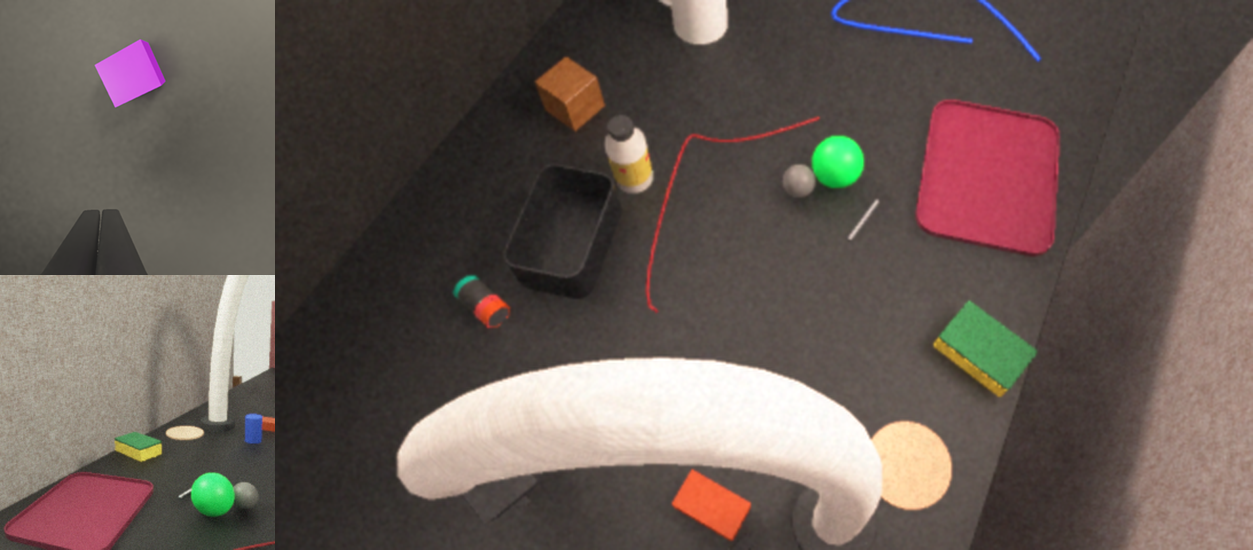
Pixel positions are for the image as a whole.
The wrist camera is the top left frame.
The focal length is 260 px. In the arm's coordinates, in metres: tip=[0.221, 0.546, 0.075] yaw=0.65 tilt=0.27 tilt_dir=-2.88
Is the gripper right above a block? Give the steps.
Block: pixel (130, 73)
Where the gripper would land: (117, 184)
Offset right in the image ≈ 0.013 m
Offset up in the image ≈ 0.055 m
Image right, in the arm's axes = (cos(yaw), sin(yaw)) = (cos(0.65), sin(0.65)) = (0.796, 0.605)
Image up, in the arm's axes = (-sin(yaw), cos(yaw)) = (-0.605, 0.796)
Move = offset right × image right + offset up × image up = 0.013 × (0.796, 0.605) + 0.055 × (-0.605, 0.796) = (-0.023, 0.052) m
Target = tip + move = (0.221, 0.546) + (-0.023, 0.052) = (0.198, 0.598) m
Length of the move = √((-0.023)² + 0.052²) = 0.057 m
Lined up (within 0.02 m)? 0.057 ≥ 0.02, so no
